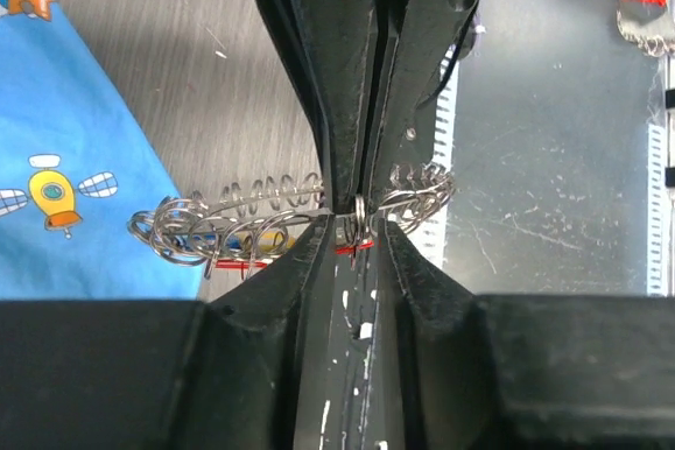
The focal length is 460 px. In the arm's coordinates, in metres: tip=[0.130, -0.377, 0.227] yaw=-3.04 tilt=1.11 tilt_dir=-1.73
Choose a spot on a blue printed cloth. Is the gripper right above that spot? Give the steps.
Blue printed cloth: pixel (57, 159)
Going straight down, the gripper lands at: (353, 224)
Gap right in the image ≈ -0.105 m
Gap up in the image ≈ 0.045 m
Image right, in the arm's axes = (cos(yaw), sin(yaw)) = (cos(-3.04), sin(-3.04)) = (-0.995, -0.101)
Image up, in the arm's axes = (-sin(yaw), cos(yaw)) = (0.101, -0.995)
Move = gap right × image right + gap up × image up = -0.105 × (-0.995, -0.101) + 0.045 × (0.101, -0.995) = (0.109, -0.034) m
New position = tip + move = (0.130, -0.377) + (0.109, -0.034) = (0.239, -0.411) m
Length of the move = √(0.109² + (-0.034)²) = 0.114 m
Lined up (within 0.02 m)? 0.114 ≥ 0.02, so no
